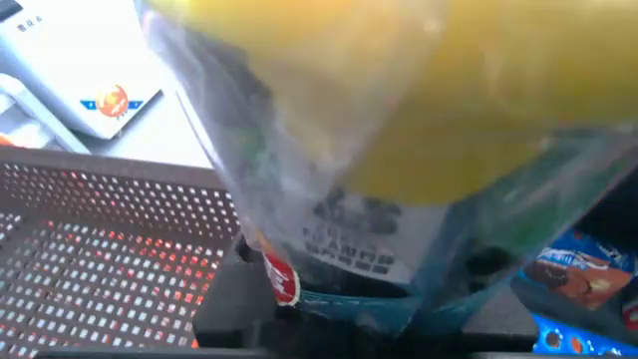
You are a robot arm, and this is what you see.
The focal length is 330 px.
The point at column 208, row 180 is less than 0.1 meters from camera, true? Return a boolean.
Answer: False
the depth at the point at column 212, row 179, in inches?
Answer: Around 10.5 inches.
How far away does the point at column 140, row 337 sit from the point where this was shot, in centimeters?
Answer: Around 26.8 centimeters.
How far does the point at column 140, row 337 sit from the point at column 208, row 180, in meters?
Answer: Around 0.143 meters.
